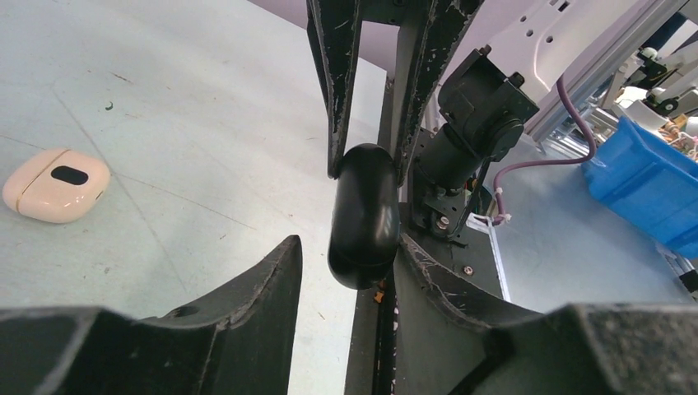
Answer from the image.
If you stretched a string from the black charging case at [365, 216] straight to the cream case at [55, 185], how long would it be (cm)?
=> From the black charging case at [365, 216] to the cream case at [55, 185] it is 20.9 cm.
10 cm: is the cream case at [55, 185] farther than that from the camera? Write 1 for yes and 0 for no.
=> 1
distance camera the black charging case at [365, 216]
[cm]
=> Along the camera's viewing axis, the black charging case at [365, 216] is 12.3 cm out.
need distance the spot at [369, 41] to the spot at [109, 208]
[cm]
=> The segment joining the spot at [369, 41] and the spot at [109, 208] has a length of 53.0 cm.
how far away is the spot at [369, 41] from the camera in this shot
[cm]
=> Measured from the camera, the spot at [369, 41] is 63.8 cm away.
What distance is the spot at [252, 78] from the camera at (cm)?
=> The camera is separated from the spot at [252, 78] by 42.8 cm.
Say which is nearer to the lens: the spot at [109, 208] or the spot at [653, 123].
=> Comparing how far the spot at [109, 208] and the spot at [653, 123] are from the camera, the nearer is the spot at [109, 208].
